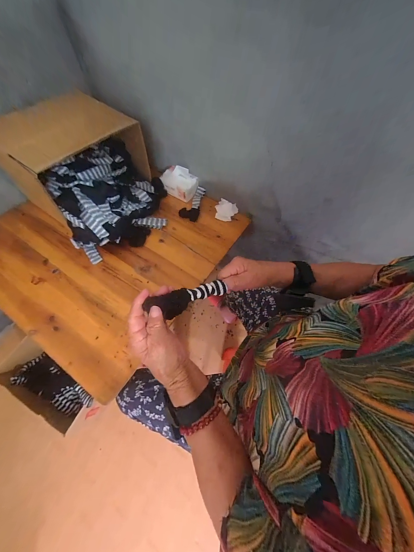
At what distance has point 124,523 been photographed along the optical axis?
2.290ft

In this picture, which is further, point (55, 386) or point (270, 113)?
point (55, 386)

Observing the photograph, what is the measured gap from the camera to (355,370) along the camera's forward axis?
0.603ft

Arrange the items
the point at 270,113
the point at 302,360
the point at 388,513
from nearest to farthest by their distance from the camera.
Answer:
the point at 388,513
the point at 302,360
the point at 270,113

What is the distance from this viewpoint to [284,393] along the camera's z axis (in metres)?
0.231

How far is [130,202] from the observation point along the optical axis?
0.696 meters

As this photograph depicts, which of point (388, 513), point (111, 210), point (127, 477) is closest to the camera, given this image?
point (388, 513)

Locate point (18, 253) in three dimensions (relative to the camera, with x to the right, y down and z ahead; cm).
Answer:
(-60.7, -7.4, 63.6)

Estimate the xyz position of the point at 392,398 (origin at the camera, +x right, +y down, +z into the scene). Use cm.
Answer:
(13.7, 9.0, 14.6)

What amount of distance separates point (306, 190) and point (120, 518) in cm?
128.6

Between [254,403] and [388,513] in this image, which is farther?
[254,403]

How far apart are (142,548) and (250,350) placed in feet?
2.867

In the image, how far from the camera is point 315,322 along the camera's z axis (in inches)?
11.47

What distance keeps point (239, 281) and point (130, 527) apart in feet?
3.254

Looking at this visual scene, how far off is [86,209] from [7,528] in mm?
1151

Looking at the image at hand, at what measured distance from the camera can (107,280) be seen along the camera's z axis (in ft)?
2.023

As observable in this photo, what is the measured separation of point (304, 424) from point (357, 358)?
8.2 cm

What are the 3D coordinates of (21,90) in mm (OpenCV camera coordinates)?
(-529, -529, 562)

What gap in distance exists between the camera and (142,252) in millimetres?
674

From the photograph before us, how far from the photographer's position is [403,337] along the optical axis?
0.178 metres

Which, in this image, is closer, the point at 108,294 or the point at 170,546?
the point at 108,294

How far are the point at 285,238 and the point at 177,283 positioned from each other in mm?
442

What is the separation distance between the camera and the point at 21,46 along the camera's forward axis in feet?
1.719
